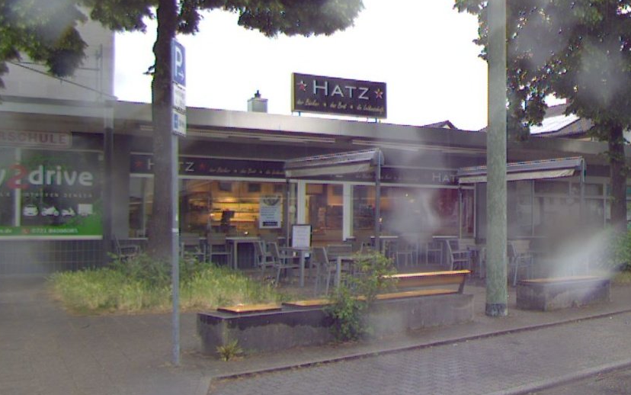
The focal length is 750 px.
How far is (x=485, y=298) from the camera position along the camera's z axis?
11.3 meters

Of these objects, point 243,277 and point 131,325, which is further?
point 243,277

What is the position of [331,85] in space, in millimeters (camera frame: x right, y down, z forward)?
(494, -2959, 20836)

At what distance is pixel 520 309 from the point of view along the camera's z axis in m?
11.5

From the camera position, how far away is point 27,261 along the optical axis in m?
19.0

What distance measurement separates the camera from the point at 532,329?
32.2 feet

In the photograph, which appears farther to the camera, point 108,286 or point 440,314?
point 108,286

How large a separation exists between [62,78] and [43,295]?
7.14 m

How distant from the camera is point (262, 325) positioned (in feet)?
28.2

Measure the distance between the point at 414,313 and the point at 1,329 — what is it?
16.9ft

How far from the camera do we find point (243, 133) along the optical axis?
67.2ft

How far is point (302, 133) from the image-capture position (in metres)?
20.3

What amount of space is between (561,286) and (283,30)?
8.67m

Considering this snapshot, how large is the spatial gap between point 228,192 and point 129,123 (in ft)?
26.6

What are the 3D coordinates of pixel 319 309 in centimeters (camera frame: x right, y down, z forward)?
(7, 128, 906)

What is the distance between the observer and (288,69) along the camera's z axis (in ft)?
67.0

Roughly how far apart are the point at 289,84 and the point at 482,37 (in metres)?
9.48

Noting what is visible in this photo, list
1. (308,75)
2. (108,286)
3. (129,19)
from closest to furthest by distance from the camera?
(129,19) < (108,286) < (308,75)

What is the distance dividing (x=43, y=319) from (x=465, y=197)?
15910 mm

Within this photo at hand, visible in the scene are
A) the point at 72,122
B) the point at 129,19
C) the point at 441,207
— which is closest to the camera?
the point at 129,19

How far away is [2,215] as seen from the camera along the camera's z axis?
1898cm

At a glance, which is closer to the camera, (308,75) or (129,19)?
(129,19)

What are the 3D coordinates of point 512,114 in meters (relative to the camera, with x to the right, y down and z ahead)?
(5.23, -2.15, 19.45)
